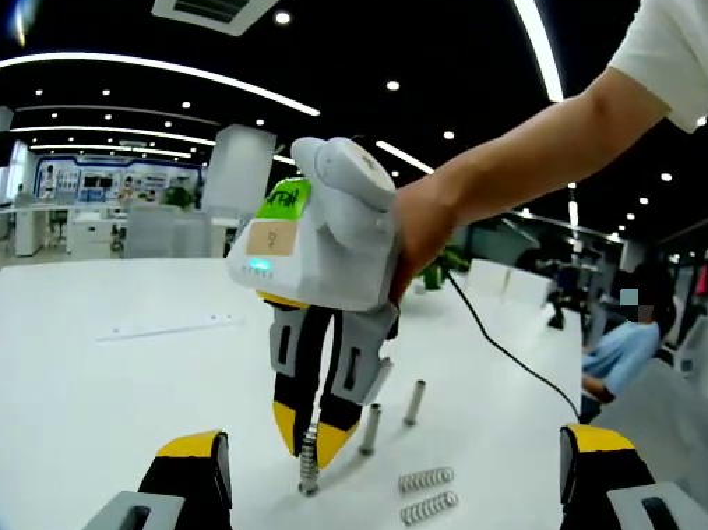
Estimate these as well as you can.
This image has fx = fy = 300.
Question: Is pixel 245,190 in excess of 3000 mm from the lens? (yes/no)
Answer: yes

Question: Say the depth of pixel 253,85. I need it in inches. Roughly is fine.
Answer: around 133 in

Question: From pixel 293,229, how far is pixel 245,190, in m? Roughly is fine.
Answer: around 6.01 m

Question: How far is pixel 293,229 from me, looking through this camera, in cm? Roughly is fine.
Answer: around 11 cm

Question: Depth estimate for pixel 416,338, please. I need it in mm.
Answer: around 613 mm

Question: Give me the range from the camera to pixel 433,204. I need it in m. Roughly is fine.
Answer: around 0.18 m

